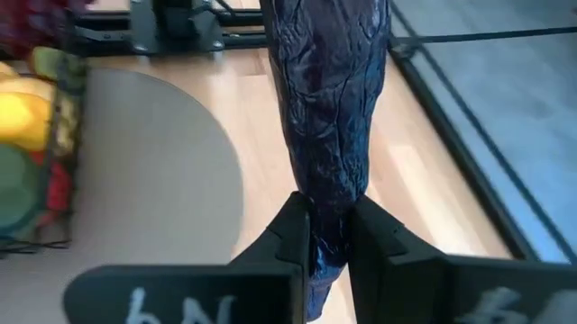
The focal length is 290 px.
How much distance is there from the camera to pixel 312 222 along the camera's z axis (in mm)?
95

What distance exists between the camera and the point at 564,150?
1753 mm

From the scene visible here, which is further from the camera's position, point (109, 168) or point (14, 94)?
point (109, 168)

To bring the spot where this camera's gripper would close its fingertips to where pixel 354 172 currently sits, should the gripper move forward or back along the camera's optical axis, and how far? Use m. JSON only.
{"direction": "back", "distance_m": 0.020}

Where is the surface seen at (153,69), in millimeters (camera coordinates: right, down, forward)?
(-193, -133, 422)

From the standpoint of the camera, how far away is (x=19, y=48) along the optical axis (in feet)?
0.91

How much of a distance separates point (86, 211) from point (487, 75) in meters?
2.46

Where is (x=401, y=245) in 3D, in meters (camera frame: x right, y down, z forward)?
(0.027, 0.020, 0.067)

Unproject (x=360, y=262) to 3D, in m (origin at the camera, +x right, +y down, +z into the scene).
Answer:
(0.017, 0.024, 0.067)

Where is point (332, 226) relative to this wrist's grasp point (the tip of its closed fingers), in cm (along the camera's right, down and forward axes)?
(0.4, 0.2, -1.8)

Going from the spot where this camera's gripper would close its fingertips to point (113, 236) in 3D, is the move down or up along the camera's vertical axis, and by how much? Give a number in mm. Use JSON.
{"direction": "down", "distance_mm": 60}

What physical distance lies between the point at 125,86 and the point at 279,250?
0.41 metres

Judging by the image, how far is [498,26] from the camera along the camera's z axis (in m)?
2.42

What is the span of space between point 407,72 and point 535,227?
145.9 centimetres

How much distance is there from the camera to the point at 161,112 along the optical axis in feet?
1.27

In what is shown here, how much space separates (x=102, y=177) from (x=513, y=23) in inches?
129.14

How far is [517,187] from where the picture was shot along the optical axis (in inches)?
60.69

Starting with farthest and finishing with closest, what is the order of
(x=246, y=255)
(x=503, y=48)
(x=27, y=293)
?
(x=503, y=48)
(x=27, y=293)
(x=246, y=255)

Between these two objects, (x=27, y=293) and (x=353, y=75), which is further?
(x=27, y=293)

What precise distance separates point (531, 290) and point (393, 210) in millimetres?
376

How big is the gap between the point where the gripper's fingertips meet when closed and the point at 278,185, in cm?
26.5

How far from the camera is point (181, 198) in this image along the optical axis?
33.7 cm

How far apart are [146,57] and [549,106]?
2522mm

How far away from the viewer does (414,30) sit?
2.14 metres

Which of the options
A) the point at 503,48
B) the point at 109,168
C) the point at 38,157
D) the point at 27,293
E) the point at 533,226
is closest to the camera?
the point at 38,157

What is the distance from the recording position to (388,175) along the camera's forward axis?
1.363 ft
